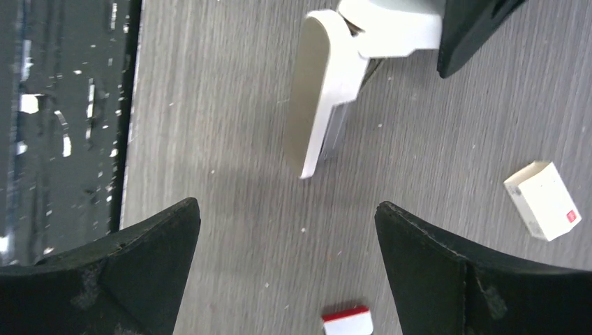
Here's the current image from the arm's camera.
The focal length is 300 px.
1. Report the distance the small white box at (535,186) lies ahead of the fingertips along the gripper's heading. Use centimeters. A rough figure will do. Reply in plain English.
The forward distance from the fingertips along the tool axis to the small white box at (535,186) is 5 centimeters.
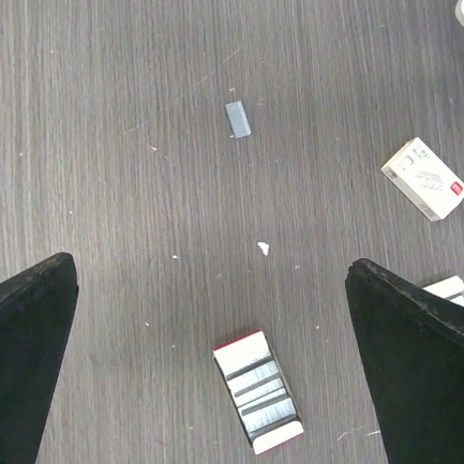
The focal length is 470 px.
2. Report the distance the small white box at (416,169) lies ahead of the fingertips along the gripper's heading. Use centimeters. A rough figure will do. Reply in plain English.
The forward distance from the fingertips along the tool axis to the small white box at (416,169) is 15 centimeters.
